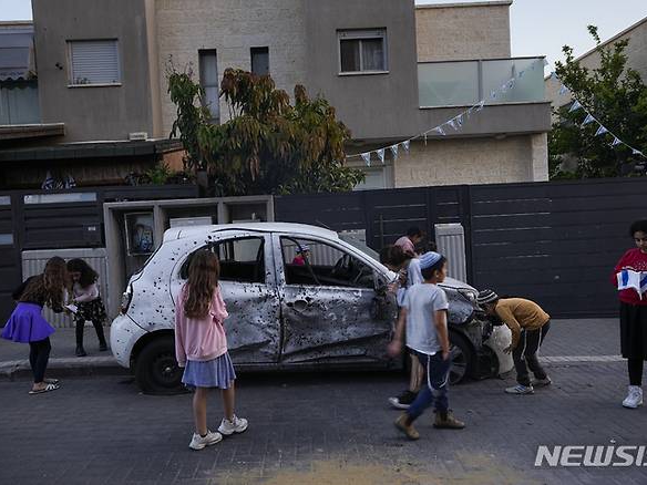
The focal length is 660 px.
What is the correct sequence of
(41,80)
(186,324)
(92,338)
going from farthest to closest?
(41,80)
(92,338)
(186,324)

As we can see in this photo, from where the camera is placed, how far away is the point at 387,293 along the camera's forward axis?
717 cm

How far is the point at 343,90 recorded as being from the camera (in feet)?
52.3

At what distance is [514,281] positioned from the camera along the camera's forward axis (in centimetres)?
1109

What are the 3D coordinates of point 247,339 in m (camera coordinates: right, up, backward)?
(-0.82, -1.05, -7.13)

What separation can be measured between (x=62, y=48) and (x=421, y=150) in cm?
899

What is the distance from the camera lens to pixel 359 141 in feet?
53.0

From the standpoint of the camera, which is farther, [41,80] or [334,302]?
[41,80]

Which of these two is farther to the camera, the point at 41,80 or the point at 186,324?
the point at 41,80

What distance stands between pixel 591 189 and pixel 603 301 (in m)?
1.89

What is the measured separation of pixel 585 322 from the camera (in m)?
10.8

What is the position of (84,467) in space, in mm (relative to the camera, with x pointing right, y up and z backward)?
(-1843, -1740, -5071)

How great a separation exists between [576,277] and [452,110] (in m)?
6.28

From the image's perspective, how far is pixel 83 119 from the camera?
15600 millimetres

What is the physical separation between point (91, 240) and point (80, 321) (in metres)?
2.62

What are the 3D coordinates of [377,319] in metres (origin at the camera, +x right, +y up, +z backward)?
(0.59, -0.84, -7.20)

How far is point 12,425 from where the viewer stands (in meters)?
6.28

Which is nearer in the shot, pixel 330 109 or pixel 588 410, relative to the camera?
pixel 588 410

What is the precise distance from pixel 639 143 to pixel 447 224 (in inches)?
331

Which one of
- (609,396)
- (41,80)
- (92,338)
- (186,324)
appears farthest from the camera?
(41,80)

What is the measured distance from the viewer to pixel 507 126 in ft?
52.6

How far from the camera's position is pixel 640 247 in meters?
6.25

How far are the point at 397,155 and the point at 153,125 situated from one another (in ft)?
19.6
